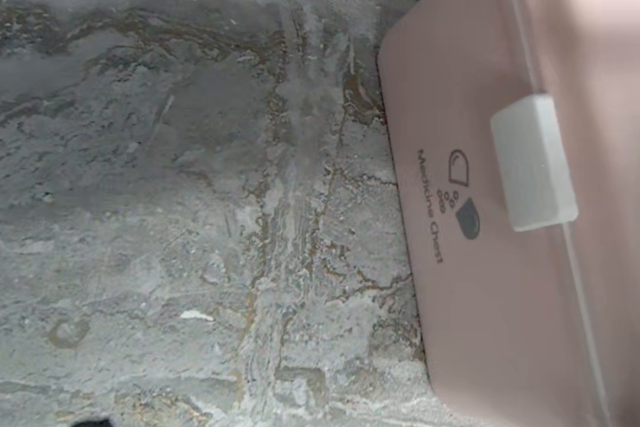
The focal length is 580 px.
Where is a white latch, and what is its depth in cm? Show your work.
Position in the image: (538, 188)
Edge pixels: (518, 101), (546, 226)
Size in pixels = sqrt((546 - 518)^2 + (226 - 101)^2) = 128 px
Actual size ≈ 4.6 cm
Distance from the camera = focal length * actual size / size in pixels = 580 * 4.6 / 128 = 20.8 cm
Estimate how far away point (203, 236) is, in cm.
27.6
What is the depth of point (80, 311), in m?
0.243
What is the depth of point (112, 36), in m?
0.279
